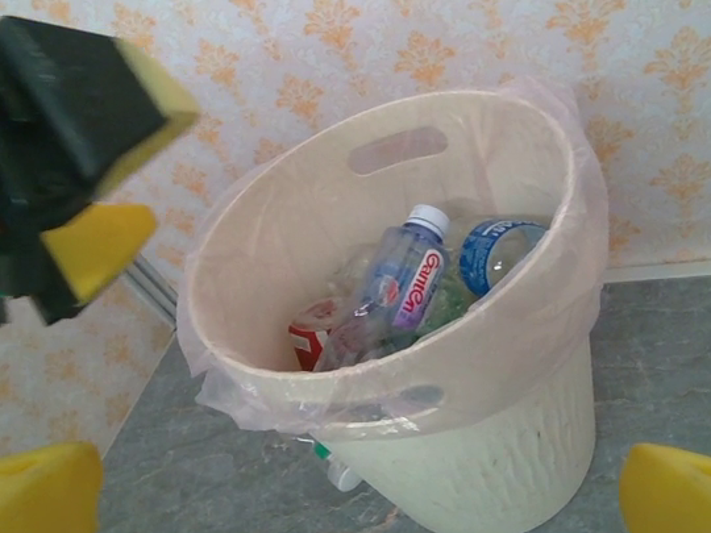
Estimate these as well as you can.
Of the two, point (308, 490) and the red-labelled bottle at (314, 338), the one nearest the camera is the red-labelled bottle at (314, 338).
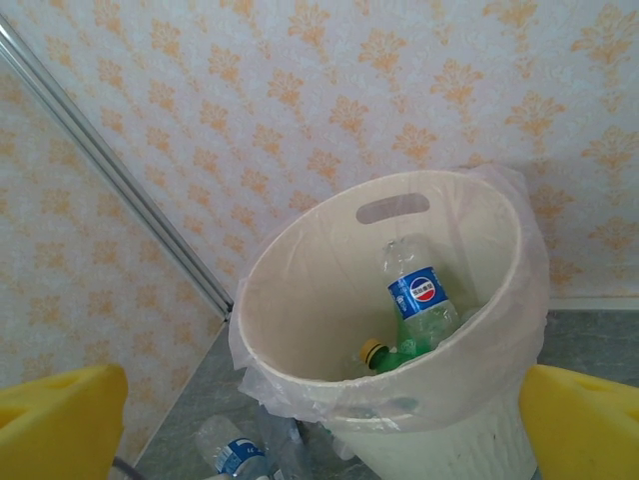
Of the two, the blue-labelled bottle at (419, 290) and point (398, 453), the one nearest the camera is point (398, 453).
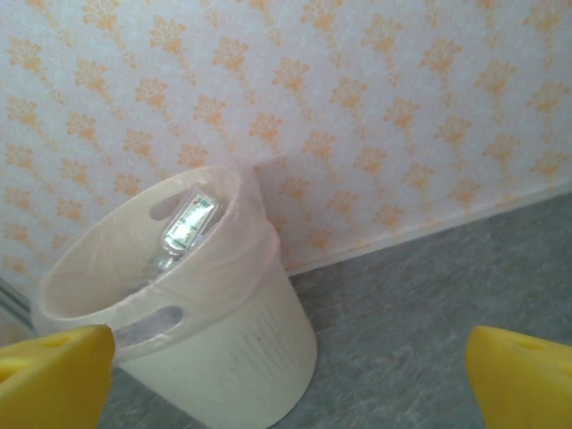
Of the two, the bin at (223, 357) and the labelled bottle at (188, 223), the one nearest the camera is the bin.
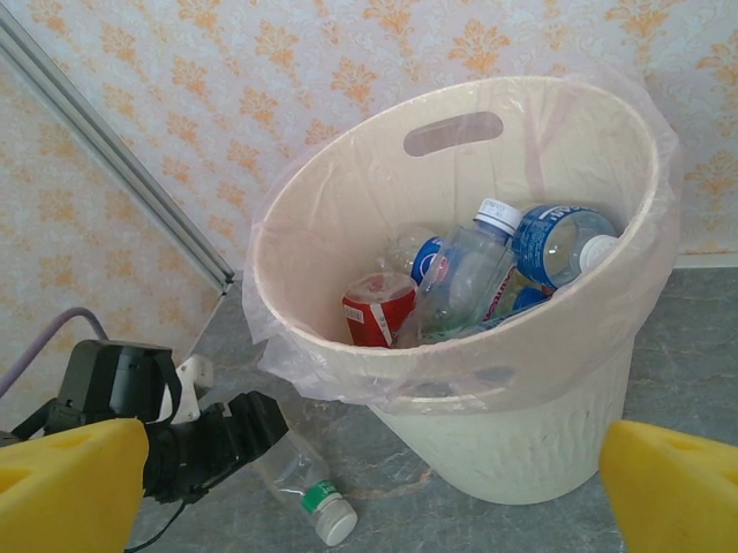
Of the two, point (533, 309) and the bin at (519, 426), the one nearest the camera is point (533, 309).
